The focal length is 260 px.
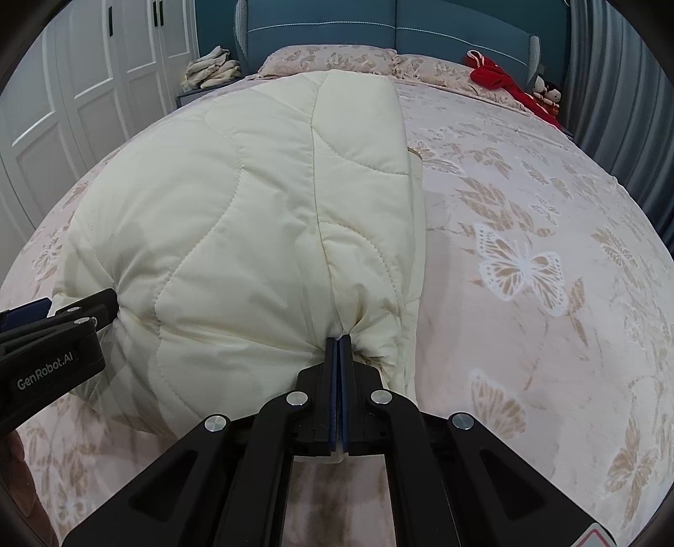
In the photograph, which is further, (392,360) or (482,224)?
(482,224)

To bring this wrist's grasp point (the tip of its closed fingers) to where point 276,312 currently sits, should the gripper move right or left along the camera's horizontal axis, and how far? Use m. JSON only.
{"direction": "left", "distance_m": 0.026}

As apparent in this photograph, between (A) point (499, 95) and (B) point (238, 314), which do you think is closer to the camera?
(B) point (238, 314)

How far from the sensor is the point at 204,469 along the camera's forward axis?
45 millimetres

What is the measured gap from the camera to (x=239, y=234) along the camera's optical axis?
3.90 inches

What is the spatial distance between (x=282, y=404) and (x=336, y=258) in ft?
0.204

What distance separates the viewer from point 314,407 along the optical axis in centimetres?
7.6

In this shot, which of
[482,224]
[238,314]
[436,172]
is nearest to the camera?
[238,314]

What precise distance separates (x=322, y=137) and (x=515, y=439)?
0.202 metres

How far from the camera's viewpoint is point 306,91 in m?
0.135

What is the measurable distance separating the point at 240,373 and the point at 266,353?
0.013m

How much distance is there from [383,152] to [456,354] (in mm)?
124

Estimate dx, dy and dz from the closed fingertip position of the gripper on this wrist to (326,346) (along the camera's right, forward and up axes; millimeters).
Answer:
(-6, -22, 10)

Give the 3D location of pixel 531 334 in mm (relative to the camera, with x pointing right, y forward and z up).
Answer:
(141, 150, -37)

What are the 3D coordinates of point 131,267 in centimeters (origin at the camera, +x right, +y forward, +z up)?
(-9.5, 9.3, 0.7)

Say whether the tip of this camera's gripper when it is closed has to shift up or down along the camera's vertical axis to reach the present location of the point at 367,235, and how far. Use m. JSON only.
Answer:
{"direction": "up", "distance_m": 0.057}

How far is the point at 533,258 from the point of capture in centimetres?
20.0

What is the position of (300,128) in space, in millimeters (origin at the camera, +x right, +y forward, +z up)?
(-20, 121, 83)

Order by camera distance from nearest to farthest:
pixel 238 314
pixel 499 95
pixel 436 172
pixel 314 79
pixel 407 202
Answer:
pixel 238 314 < pixel 407 202 < pixel 314 79 < pixel 436 172 < pixel 499 95

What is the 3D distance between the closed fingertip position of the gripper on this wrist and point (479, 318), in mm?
101

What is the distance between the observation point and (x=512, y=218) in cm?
23.7

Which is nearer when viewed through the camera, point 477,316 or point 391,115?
point 391,115

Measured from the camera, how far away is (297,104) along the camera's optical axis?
0.129 m

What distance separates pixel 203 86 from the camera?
3.682 ft

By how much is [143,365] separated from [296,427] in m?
0.077

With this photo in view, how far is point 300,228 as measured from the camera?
0.108 m

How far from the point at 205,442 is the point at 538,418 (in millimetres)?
176
